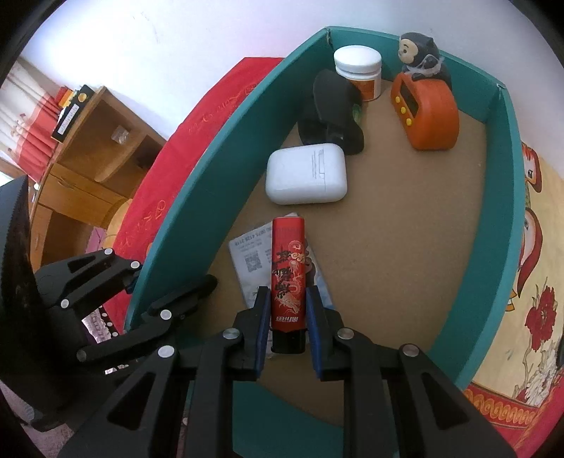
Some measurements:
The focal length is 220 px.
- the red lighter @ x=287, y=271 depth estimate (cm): 11.0
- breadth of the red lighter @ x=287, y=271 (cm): 1.7
